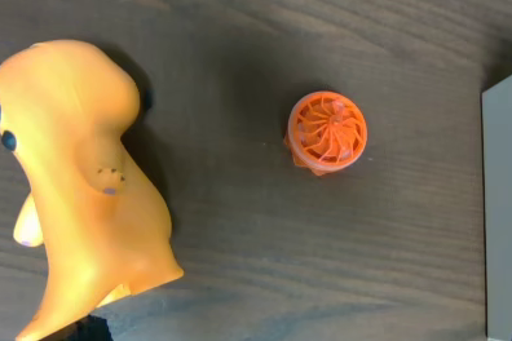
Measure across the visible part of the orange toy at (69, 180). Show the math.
Actual size ~ 12.8 cm
Edges: (38, 45), (99, 305)
Size in the image = sqrt((99 - 38)**2 + (305 - 45)**2) = 267 px
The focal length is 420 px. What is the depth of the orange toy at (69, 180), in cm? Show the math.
Depth = focal length * actual size / size in the image = 420 * 12.8 / 267 = 20.1 cm
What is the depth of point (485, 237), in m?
0.31
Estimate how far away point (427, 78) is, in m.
0.32
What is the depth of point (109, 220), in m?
0.19
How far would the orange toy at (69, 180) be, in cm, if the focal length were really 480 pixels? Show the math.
Depth = focal length * actual size / size in the image = 480 * 12.8 / 267 = 23.0 cm
